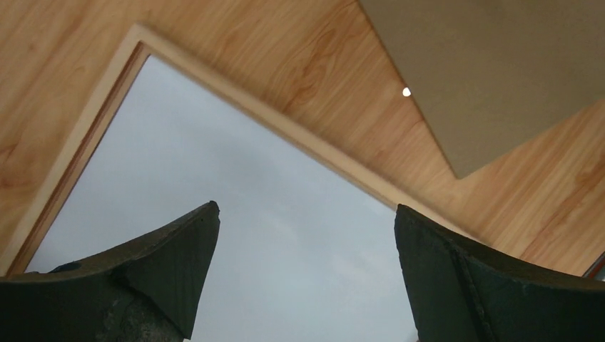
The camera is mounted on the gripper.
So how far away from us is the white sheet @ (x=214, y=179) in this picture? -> 12.7 in
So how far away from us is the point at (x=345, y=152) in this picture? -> 12.7 in
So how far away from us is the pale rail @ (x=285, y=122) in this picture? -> 11.8 in
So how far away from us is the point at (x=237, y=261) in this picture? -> 13.0 in
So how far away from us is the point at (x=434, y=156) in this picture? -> 12.7 in
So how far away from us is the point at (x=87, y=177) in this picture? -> 12.6 in
